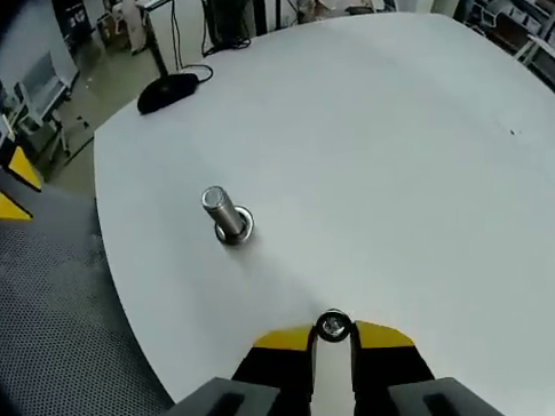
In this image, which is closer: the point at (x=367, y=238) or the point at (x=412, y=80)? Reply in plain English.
Out of the point at (x=367, y=238) and the point at (x=412, y=80), closest to the camera is the point at (x=367, y=238).
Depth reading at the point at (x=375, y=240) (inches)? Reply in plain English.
The point at (x=375, y=240) sits 8.0 in from the camera.
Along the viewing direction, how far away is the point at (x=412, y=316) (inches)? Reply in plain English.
The point at (x=412, y=316) has a depth from the camera of 6.6 in.
